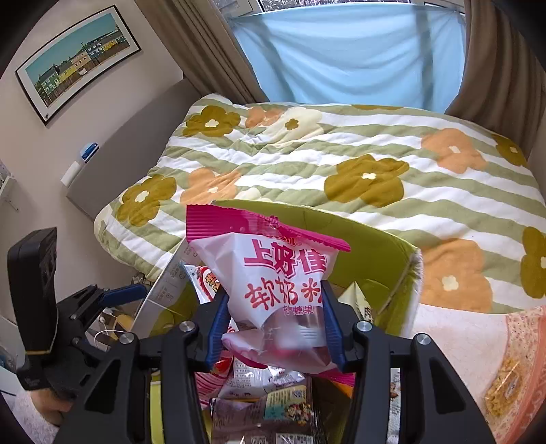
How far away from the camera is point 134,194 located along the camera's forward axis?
0.80 meters

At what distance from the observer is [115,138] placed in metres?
0.83

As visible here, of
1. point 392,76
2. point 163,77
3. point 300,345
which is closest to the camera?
point 300,345

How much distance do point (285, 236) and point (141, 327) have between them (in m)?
0.22

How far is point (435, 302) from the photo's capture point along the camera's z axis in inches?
13.30

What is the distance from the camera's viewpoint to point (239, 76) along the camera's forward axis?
1.11 metres

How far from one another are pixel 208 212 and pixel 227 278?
1.43 inches

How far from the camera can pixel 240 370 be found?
0.18 meters

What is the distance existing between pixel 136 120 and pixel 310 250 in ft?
4.35

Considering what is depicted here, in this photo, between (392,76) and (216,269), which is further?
(392,76)

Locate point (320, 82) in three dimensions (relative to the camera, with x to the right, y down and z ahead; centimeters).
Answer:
(28.2, -91.7, 101.6)

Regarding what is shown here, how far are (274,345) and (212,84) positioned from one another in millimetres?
1581

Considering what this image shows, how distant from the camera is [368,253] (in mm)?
189

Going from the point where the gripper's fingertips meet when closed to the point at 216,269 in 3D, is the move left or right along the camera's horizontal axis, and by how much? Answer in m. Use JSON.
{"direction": "left", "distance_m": 0.031}

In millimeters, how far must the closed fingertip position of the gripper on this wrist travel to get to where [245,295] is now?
32

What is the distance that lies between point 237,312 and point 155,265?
699mm

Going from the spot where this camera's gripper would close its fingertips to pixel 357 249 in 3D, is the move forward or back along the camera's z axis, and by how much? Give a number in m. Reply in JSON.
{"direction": "forward", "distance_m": 0.065}

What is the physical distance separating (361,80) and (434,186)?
0.85 meters

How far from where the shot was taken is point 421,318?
206 millimetres

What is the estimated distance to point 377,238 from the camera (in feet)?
0.58

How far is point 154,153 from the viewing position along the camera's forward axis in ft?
3.32

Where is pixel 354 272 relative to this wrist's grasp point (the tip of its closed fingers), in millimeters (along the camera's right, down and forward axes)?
(83, 4, 76)

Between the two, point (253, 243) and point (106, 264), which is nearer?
point (253, 243)

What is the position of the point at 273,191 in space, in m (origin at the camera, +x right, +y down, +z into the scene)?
(0.000, -0.137, 0.683)

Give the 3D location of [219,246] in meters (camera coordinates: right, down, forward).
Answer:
(-0.028, 0.007, 0.105)

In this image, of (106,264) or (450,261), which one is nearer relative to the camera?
(450,261)

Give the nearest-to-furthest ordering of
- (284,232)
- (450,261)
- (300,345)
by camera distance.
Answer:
(300,345), (284,232), (450,261)
